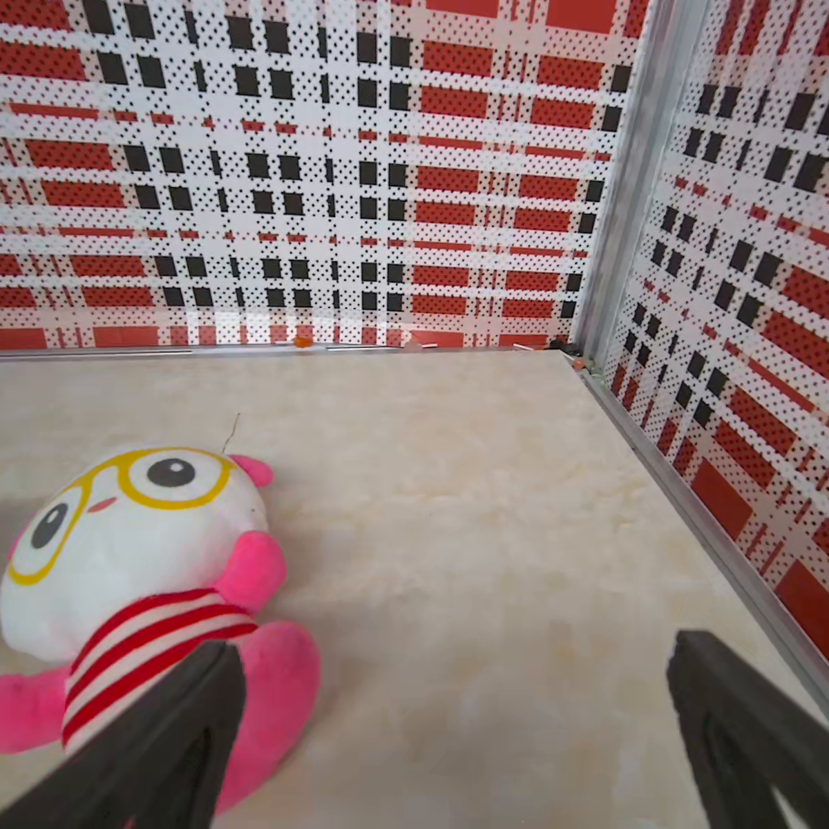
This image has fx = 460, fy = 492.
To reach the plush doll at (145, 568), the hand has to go left.
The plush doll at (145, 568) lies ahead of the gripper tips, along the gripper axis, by 9.4 cm.
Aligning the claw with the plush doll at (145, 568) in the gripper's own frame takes 13.9 cm to the left and 6.7 cm down.
